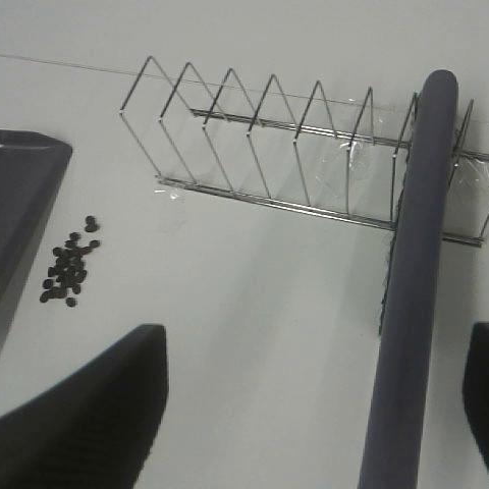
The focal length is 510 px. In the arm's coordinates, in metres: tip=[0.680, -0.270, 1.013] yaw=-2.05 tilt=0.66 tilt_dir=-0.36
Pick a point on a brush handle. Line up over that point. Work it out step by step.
Brush handle: at (418, 264)
Where the gripper would land: (343, 375)
Gap right in the image ≈ 0.047 m
Gap up in the image ≈ 0.061 m
Image right, in the arm's axes = (cos(yaw), sin(yaw)) = (cos(-2.05), sin(-2.05)) = (-0.461, -0.887)
Image up, in the arm's axes = (-sin(yaw), cos(yaw)) = (0.887, -0.461)
Move = gap right × image right + gap up × image up = 0.047 × (-0.461, -0.887) + 0.061 × (0.887, -0.461) = (0.032, -0.070) m
Target = tip + move = (0.680, -0.270) + (0.032, -0.070) = (0.712, -0.340) m
Length of the move = √(0.032² + (-0.070)²) = 0.077 m
Lined up before the move (within 0.02 m)? 0.077 ≥ 0.02, so no
